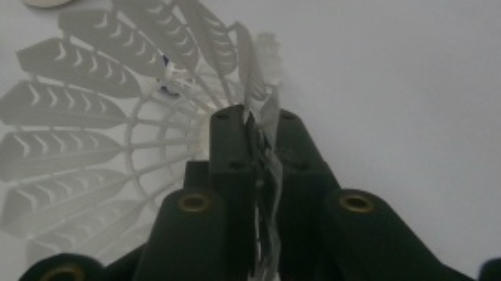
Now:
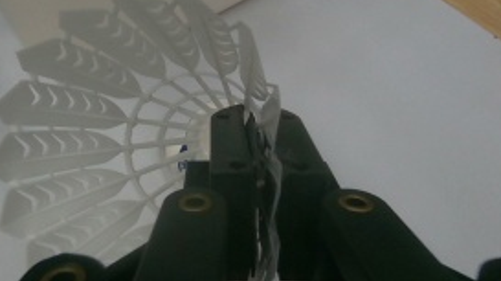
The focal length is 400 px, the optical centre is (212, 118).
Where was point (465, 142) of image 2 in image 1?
[458, 54]
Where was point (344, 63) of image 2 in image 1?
out of view
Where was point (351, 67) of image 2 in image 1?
out of view
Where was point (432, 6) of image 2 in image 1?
out of view
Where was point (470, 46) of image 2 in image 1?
out of view
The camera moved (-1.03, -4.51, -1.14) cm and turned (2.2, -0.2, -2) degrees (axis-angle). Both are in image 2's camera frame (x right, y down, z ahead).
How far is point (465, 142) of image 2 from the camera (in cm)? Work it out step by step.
In image 1: (458, 54)
Lens distortion: small
With the camera's turn undone = (458, 54) rotated by (-2.2, 0.2, 2) degrees = (461, 78)
Parallax in y = 78 - 142 = -64 px
Pixels from centre = 78 - 118 = -40 px
Depth = (focal length × move down - pixels from centre × move ahead) / parallax = (400 × (-4.51) - (-40) × (-1.14)) / (-64) = (-1804 - 45.6) / (-64) = -1849.6 / (-64) = 28.9 cm
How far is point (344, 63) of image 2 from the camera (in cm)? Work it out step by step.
In image 1: out of view, so can't triangulate
Estimated depth ≈ 32.1 cm
